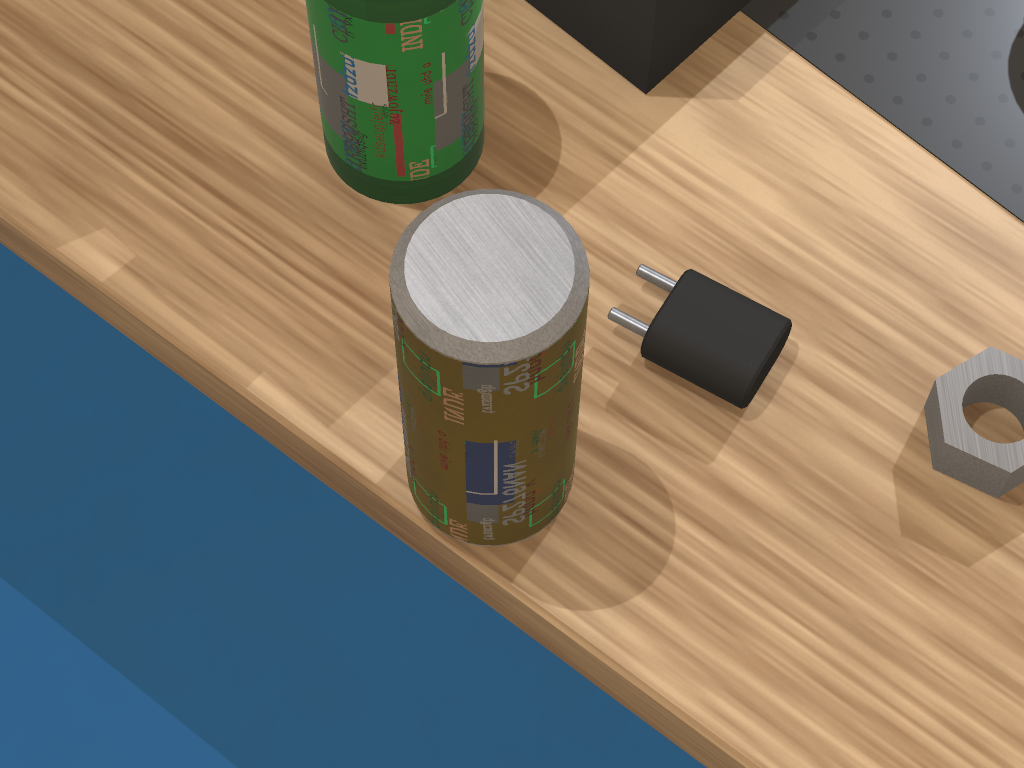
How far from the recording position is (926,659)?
64.5 centimetres

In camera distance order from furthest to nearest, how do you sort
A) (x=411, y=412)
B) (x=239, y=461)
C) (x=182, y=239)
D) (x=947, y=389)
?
(x=239, y=461)
(x=182, y=239)
(x=947, y=389)
(x=411, y=412)

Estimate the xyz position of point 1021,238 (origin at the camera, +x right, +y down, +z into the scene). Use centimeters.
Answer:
(17.3, -4.9, 71.2)

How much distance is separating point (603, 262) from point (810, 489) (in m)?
0.105

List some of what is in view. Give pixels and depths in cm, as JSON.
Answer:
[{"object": "nut", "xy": [959, 439], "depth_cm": 65.5}]

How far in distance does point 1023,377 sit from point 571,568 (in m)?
0.156

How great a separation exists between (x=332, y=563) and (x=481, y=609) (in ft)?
0.343

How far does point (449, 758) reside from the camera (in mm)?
1337

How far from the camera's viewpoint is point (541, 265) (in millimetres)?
552

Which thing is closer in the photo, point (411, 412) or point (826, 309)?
point (411, 412)

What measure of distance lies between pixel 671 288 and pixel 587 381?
4.1cm

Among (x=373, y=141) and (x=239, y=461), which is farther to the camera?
(x=239, y=461)

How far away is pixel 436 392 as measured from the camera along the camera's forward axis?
56.8cm

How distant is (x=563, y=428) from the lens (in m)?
0.603

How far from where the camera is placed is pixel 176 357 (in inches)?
27.65

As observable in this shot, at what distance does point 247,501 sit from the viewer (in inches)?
55.74

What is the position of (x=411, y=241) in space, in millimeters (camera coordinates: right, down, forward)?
(-27, -38, 555)

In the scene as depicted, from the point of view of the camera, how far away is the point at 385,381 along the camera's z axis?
68.6 cm
